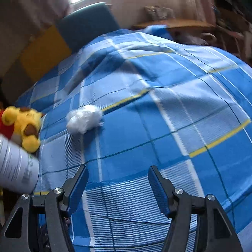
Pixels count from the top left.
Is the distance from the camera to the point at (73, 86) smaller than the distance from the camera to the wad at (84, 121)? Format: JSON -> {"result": false}
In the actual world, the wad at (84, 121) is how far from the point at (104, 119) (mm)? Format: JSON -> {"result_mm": 47}
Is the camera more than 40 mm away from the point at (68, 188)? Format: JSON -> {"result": true}
